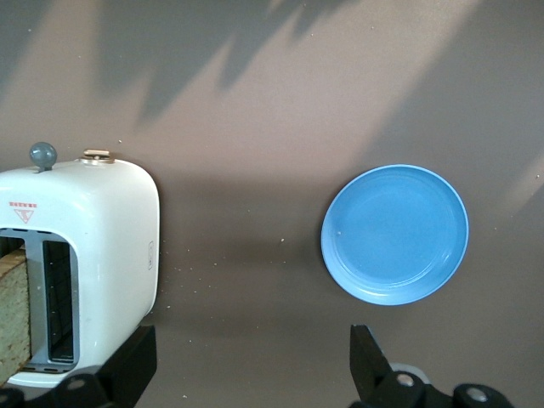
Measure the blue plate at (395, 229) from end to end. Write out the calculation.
True size ≈ 19.9 cm
Opposite edges: (321, 235), (467, 235)
Size in the image = 467 − 321 = 146 px
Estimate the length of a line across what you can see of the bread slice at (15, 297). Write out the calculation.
True size ≈ 11.6 cm
Opposite edges: (15, 250), (15, 373)
Size in the image = 373 − 250 = 123 px
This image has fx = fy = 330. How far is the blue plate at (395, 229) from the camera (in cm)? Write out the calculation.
Depth = focal length × true size / size in the image = 330 × 19.9 / 146 = 45.0 cm
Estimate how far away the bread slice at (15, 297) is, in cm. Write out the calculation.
Depth = focal length × true size / size in the image = 330 × 11.6 / 123 = 31.1 cm
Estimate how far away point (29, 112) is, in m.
0.434
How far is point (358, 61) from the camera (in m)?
0.421
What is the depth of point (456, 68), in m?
0.422
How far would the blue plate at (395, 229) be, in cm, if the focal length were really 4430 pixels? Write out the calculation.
Depth = focal length × true size / size in the image = 4430 × 19.9 / 146 = 603.8 cm
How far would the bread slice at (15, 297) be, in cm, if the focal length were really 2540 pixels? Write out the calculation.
Depth = focal length × true size / size in the image = 2540 × 11.6 / 123 = 239.5 cm
